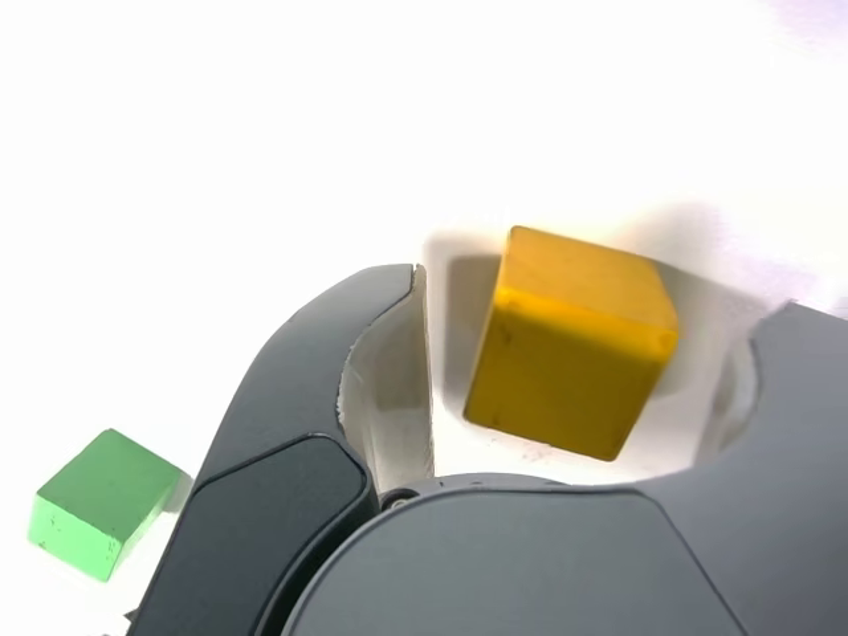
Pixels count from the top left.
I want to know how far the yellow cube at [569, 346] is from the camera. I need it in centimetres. 11.3 cm
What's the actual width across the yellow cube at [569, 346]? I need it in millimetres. 39 mm
